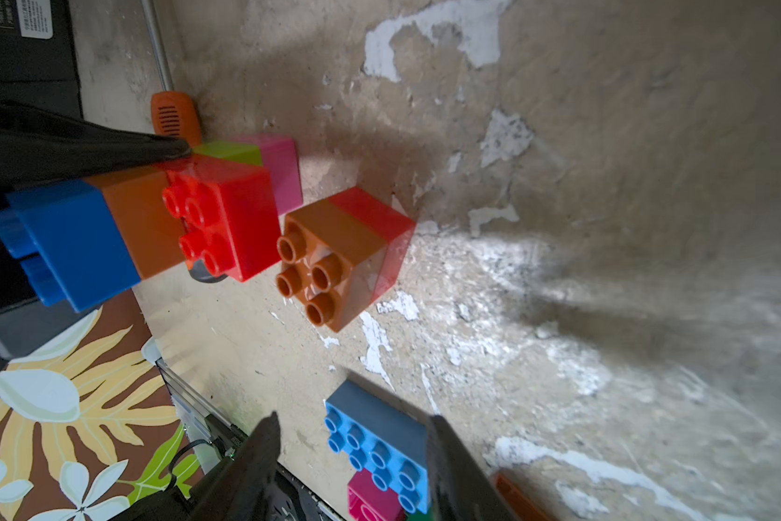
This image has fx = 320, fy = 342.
Should the TCP slide left or right to align with the long blue brick at (376, 437)?
Answer:
right
Camera view: the screwdriver at (172, 116) left or right of the gripper?
Answer:
left
How much approach distance remains between the fingertips and the screwdriver at (172, 116)? [metres]
Answer:
0.129m
Give the end-effector-frame move to the orange cube at (335, 262), all three parts. [metres]
Answer:
left by 0.005m, then up by 0.042m, then forward by 0.024m
Estimate the camera's range to the long blue brick at (376, 437). [metres]
Answer:
0.158m
